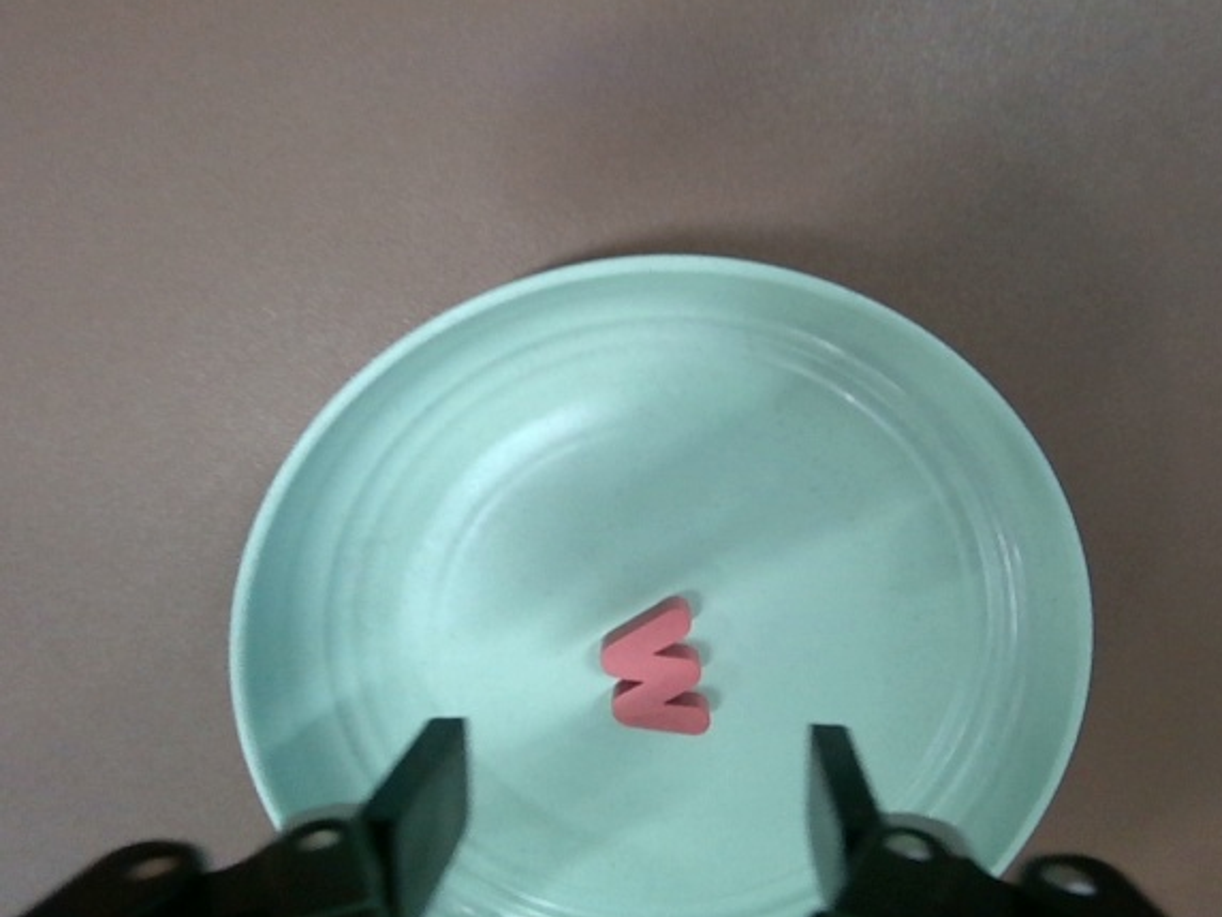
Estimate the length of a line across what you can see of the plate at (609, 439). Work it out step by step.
True size ≈ 19.2 cm
Edges: (233, 615), (1088, 615)
Size in pixels = 1088 - 233 = 855 px
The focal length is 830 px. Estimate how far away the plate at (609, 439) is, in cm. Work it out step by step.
Distance from the camera = focal length · true size / size in pixels = 830 · 19.2 / 855 = 18.6 cm
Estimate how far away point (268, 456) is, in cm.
19.9
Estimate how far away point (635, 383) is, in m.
0.193
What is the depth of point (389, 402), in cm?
17.9
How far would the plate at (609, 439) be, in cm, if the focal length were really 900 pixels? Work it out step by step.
Distance from the camera = focal length · true size / size in pixels = 900 · 19.2 / 855 = 20.2 cm
